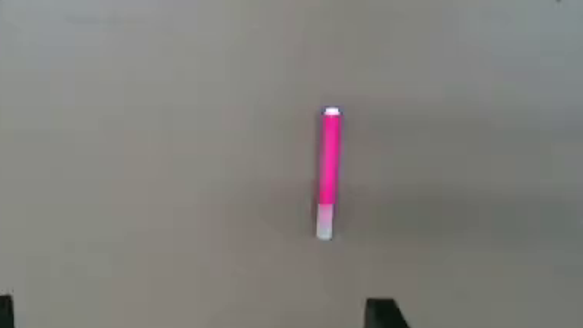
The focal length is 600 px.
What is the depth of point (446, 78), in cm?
58.7
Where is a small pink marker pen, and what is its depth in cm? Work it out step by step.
Location: (332, 114)
Opposite edges: (324, 240), (332, 108)
Span in pixels = √((332 - 324)² + (240 - 108)²) = 132 px
Real span ≈ 13.3 cm
Depth = focal length · real span / span in pixels = 600 · 13.3 / 132 = 60.5 cm
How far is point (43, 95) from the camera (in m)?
0.603
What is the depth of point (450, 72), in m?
0.587
